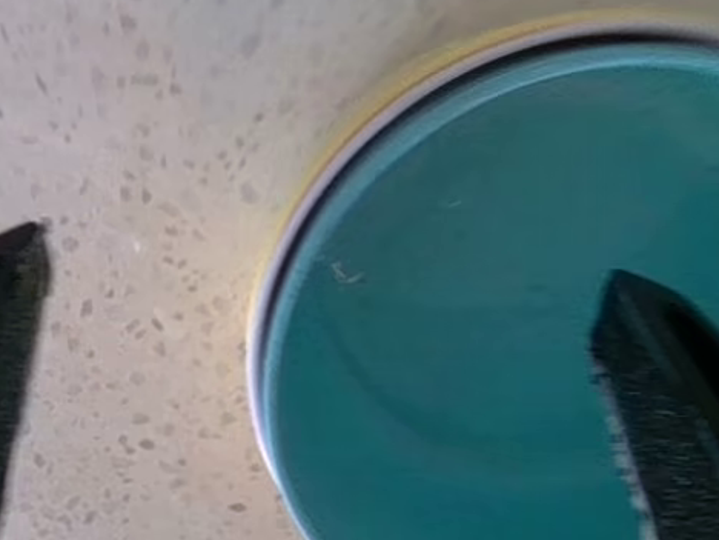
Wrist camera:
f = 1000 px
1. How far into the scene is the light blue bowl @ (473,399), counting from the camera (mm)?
224 millimetres
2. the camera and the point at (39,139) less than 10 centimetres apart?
No
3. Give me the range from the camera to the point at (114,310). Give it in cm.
23 centimetres
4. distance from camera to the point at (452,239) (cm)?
22 centimetres
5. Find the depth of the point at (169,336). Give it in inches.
9 inches
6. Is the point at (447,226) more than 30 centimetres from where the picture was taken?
No
